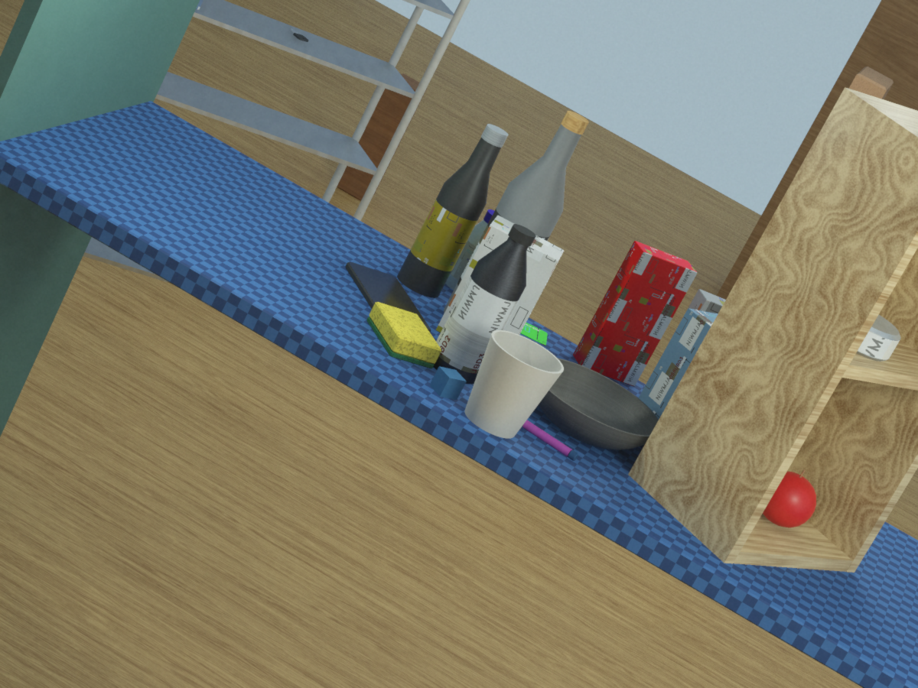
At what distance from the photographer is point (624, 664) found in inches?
149.26

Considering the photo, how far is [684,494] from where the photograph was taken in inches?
104.91

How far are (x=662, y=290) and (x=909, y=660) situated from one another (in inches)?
24.34

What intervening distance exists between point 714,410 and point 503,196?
1.414 feet

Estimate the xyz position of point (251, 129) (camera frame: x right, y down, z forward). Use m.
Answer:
(-0.383, -0.396, 4.285)

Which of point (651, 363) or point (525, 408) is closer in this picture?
point (525, 408)

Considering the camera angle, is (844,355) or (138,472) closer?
(844,355)

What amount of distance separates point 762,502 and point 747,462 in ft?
0.158

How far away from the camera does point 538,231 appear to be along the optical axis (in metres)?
2.884

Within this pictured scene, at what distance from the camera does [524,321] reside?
2.846 m

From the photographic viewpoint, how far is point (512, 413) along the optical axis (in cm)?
262.3

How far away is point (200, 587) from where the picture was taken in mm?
3342

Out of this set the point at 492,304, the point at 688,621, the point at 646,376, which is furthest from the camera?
the point at 646,376

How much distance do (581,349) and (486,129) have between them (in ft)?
1.051

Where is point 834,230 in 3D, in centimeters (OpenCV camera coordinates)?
(41.3, -12.5, 255.8)

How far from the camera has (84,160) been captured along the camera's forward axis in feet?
9.274

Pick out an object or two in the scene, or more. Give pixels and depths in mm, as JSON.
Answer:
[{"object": "box", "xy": [634, 313], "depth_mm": 2991}, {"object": "bottle", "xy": [451, 219], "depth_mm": 2935}]

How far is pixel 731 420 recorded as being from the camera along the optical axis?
8.623 feet
